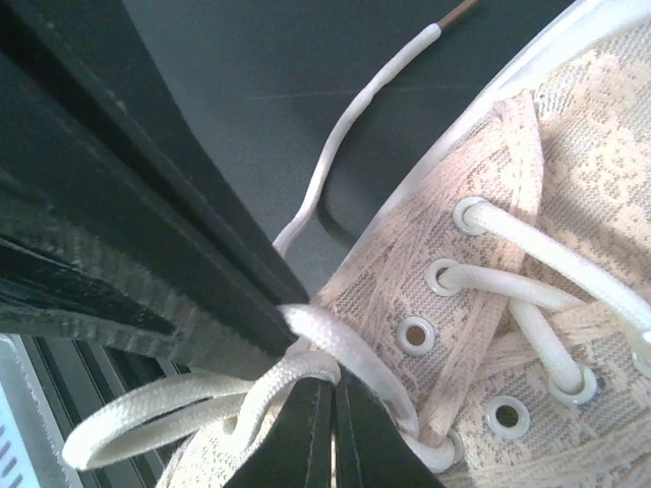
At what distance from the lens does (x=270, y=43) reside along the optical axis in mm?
183

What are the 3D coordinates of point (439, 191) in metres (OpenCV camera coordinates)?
(0.028, -0.013, 0.094)

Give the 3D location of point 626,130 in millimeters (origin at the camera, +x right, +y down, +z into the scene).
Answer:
(68, -26, 88)

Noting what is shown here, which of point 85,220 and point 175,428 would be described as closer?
point 85,220

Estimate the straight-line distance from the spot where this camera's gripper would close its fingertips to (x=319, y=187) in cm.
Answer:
8.8

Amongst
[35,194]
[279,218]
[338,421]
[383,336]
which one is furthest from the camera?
[279,218]

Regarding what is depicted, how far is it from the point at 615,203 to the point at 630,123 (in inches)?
0.70

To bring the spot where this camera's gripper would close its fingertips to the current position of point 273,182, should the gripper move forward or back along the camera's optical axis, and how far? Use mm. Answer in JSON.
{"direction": "forward", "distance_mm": 80}

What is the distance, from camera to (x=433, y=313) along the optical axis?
87mm

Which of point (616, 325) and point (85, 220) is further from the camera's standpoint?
point (616, 325)

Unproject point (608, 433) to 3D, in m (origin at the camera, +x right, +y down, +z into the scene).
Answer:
(0.056, 0.037, 0.077)

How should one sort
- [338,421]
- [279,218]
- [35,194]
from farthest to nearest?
1. [279,218]
2. [338,421]
3. [35,194]

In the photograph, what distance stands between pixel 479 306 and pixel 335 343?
3.7 centimetres

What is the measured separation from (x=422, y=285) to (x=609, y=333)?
0.037 meters

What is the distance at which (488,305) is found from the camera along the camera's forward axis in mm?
84

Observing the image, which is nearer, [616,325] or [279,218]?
[616,325]

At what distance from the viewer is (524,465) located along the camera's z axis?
0.079m

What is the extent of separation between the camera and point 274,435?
60 mm

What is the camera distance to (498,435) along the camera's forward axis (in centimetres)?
8.1

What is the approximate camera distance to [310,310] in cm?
6.2

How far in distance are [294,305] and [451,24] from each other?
0.134 m

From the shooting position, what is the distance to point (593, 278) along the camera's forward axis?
0.245 ft

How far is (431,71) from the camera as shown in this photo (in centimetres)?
14.8

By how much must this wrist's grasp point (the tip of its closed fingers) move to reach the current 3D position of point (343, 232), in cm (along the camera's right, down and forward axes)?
(0.6, -3.8, 6.2)

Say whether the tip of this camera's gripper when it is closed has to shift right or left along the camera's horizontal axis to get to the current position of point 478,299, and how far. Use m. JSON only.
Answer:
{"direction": "right", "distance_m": 0.031}

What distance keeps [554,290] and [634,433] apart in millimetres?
30

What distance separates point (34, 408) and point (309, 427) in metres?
0.246
